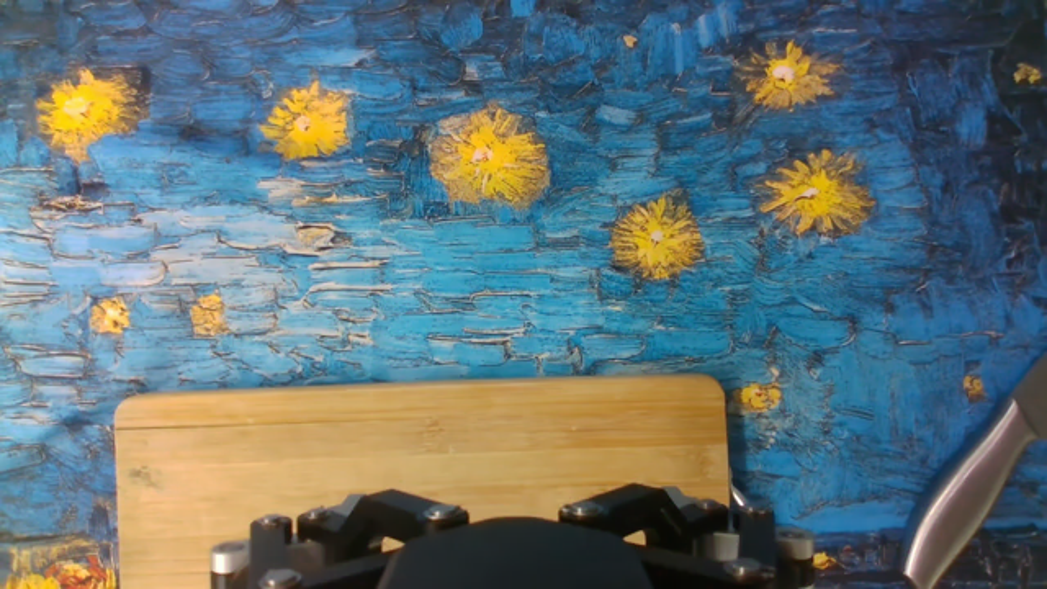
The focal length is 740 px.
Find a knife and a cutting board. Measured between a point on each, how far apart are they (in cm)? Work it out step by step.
Knife: at (946, 521), depth ≈ 41.1 cm
Cutting board: at (499, 447), depth ≈ 40.8 cm
Difference in the image plane ≈ 25.1 cm
Depth difference = 41.1 − 40.8 = 0.3 cm
Straight-line distance = √(difference in the image plane² + depth difference²) = √(25.1² + 0.3²) = 25.1 cm
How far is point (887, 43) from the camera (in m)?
0.428
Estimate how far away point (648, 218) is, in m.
0.425
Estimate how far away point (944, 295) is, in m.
0.428
